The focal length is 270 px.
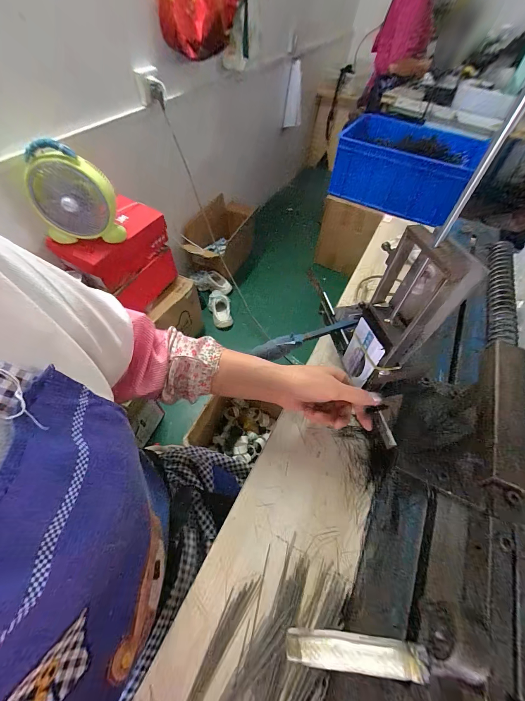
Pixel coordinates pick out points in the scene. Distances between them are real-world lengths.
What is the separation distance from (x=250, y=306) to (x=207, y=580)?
1311 mm

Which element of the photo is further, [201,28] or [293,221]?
[293,221]

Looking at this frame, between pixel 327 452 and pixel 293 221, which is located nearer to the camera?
pixel 327 452

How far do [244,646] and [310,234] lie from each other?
5.040 ft

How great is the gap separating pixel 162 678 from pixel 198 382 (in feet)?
0.962

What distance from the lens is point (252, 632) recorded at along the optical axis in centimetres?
28.1

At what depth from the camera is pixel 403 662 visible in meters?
0.174

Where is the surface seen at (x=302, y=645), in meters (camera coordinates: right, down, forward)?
(0.029, 0.212, 0.194)

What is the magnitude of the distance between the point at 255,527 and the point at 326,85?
231.6 centimetres

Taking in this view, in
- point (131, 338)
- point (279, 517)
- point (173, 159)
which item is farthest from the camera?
point (173, 159)

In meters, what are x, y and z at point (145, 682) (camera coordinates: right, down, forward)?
(-0.115, 0.325, 0.265)

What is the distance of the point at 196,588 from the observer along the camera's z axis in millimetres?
303

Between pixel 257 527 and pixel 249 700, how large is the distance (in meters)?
0.137

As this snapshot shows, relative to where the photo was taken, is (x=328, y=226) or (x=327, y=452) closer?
(x=327, y=452)

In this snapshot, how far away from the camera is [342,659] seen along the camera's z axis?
18.4cm

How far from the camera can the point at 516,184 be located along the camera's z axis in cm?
165.8

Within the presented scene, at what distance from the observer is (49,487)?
153 mm

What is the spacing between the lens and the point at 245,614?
0.289 meters

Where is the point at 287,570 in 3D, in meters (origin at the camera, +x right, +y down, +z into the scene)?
(0.029, 0.253, 0.311)

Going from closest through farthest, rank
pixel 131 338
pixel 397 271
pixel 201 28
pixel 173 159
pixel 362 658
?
pixel 362 658 → pixel 397 271 → pixel 131 338 → pixel 201 28 → pixel 173 159

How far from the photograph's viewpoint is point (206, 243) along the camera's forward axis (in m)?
1.496

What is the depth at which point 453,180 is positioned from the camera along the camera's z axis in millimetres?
999

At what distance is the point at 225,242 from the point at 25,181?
891 millimetres
